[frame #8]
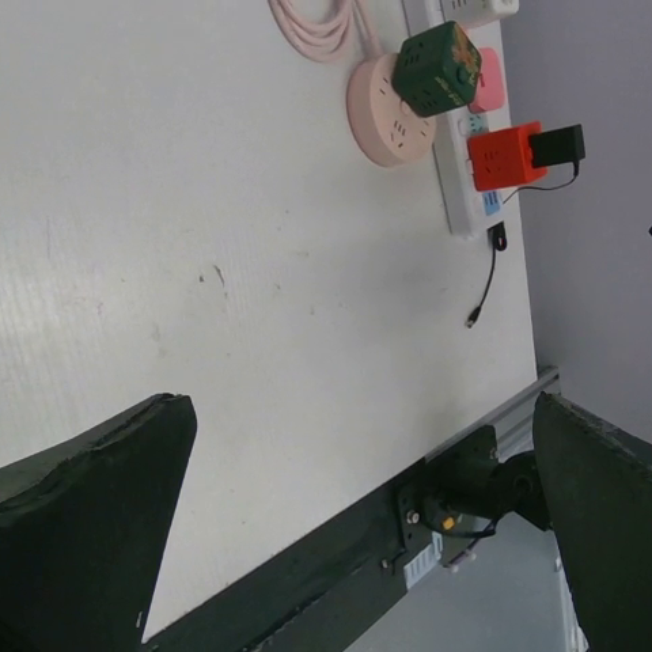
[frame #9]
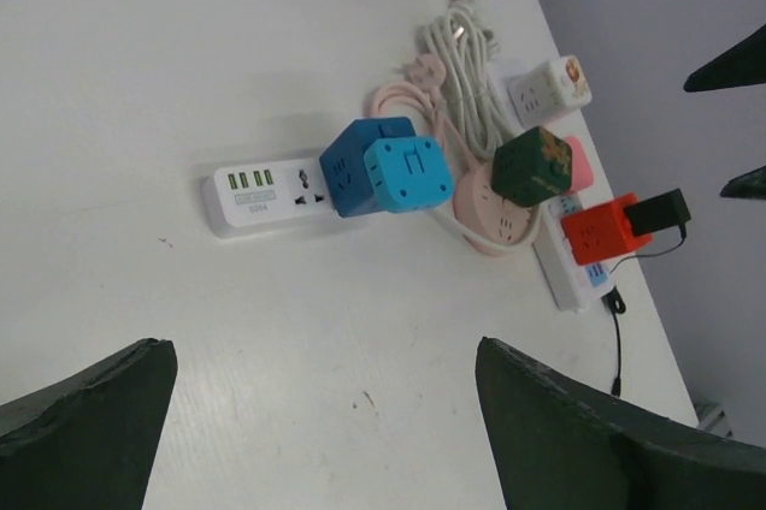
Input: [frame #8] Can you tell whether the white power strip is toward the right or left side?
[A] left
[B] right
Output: B
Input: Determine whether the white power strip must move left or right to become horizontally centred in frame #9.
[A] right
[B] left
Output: A
